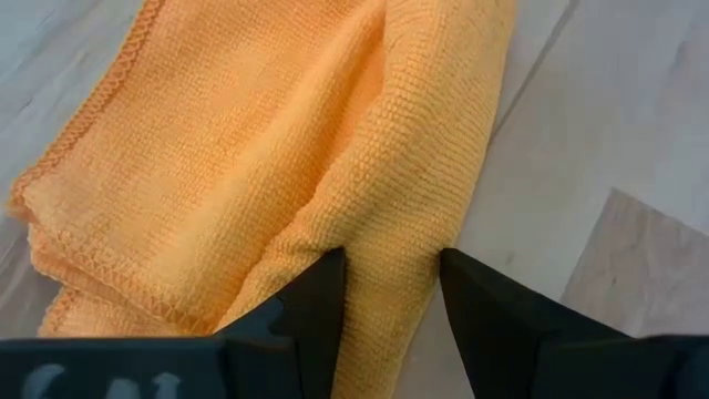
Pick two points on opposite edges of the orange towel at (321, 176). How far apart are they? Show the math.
Real size ≈ 12.5 cm
Opposite edges: (69, 123), (466, 208)
Size in the image = √((466 − 69)² + (208 − 123)²) = 406 px
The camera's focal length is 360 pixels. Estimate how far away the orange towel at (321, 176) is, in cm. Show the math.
Distance from the camera = focal length × real size / size in the image = 360 × 12.5 / 406 = 11.1 cm
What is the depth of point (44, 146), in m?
0.116
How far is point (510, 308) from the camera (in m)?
0.067
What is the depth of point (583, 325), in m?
0.061
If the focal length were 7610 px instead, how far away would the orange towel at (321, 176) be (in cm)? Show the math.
Distance from the camera = focal length × real size / size in the image = 7610 × 12.5 / 406 = 234.3 cm
